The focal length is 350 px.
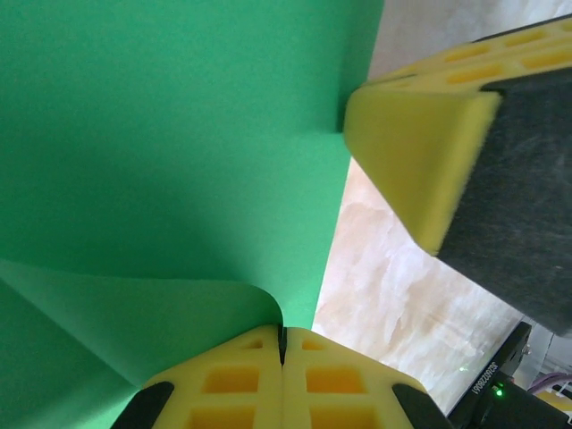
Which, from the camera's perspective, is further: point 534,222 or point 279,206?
point 279,206

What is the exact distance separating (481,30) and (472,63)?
8.2 cm

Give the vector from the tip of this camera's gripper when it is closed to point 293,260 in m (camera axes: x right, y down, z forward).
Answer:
(0.003, -0.022, 0.005)

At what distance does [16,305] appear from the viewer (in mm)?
59

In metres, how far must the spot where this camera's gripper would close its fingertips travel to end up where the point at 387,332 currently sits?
0.095

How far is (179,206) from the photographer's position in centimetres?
7.2

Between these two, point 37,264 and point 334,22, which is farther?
point 334,22

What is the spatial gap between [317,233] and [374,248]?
0.044 m

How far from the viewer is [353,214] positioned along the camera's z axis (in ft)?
0.399

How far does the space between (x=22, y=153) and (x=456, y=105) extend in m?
0.071

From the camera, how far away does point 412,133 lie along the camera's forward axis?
7.2cm

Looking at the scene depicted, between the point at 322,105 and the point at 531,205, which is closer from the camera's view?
the point at 531,205

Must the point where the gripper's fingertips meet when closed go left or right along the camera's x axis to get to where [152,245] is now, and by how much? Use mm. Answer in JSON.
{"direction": "left", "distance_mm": 27}

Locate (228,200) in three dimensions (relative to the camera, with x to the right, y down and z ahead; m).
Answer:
(-0.012, -0.004, 0.079)

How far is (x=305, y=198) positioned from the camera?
9.5 cm

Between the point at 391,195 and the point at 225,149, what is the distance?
39 millimetres

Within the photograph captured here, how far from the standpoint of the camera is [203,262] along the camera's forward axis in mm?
80

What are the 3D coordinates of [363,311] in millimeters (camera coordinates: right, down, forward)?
(35, 40, 149)

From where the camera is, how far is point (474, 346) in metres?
0.288

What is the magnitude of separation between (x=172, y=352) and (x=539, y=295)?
0.078 m

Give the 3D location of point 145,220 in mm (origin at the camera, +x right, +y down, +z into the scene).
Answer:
(-26, 1, 68)

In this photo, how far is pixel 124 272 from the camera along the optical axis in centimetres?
6.9

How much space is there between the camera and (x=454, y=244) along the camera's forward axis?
0.241ft

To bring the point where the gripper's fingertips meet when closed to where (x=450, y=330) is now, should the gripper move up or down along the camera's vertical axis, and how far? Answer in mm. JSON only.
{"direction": "down", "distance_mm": 41}

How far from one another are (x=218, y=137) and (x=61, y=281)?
40 millimetres
